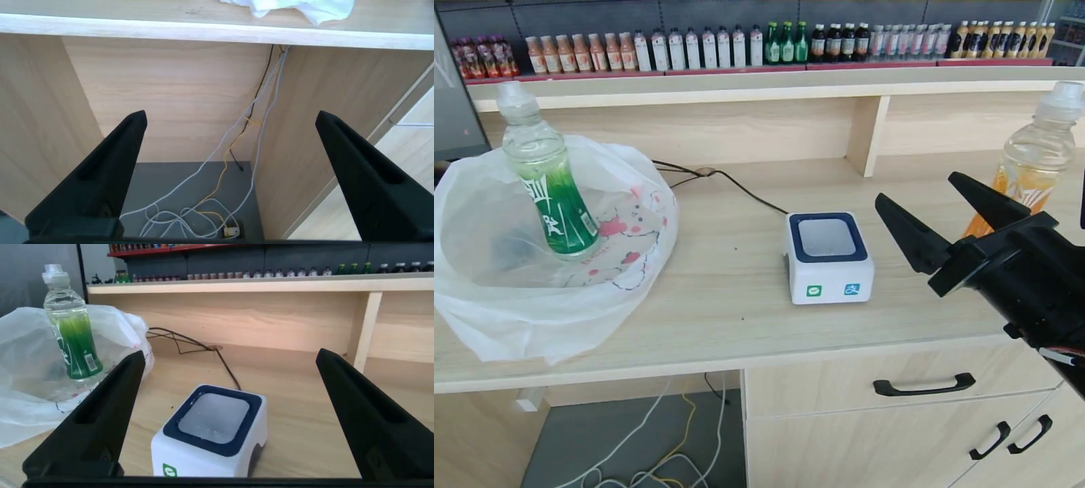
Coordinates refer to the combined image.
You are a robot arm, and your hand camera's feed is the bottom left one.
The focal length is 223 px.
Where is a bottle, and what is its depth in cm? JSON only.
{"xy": [73, 335], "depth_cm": 44.4}
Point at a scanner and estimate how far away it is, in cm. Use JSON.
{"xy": [211, 434], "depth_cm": 22.7}
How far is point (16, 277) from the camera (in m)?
0.67
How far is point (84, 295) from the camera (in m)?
0.64
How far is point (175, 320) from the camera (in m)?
0.70
